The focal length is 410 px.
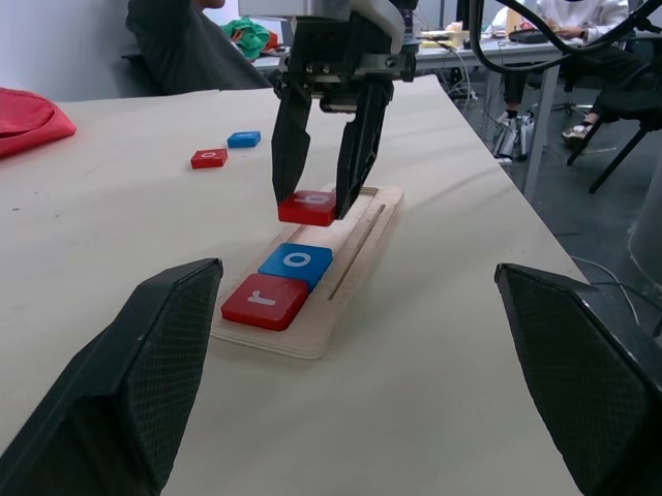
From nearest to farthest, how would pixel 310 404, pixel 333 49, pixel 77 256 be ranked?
pixel 310 404
pixel 333 49
pixel 77 256

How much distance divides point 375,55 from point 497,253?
5.22 inches

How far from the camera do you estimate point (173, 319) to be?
72 millimetres

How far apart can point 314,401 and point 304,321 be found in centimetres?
4.5

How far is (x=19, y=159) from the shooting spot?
0.505m

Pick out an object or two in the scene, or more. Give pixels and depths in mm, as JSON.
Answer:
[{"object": "blue tile", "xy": [244, 137], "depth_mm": 457}, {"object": "long narrow pale-wood tray", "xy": [352, 258], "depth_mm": 240}]

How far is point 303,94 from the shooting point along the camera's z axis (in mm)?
230

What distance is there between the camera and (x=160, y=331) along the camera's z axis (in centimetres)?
6.8

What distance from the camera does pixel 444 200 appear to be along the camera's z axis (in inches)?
12.24

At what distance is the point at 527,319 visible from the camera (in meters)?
0.090

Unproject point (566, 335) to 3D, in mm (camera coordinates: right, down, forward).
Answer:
(44, 16, 74)

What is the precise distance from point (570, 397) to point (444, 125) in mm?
454

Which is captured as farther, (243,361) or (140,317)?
(243,361)

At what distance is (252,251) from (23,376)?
0.435 ft

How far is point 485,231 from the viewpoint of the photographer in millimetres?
266

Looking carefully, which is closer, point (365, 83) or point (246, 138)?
point (365, 83)

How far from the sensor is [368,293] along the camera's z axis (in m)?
0.216

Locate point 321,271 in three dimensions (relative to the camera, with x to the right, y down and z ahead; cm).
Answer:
(-0.5, 1.2, 22.4)
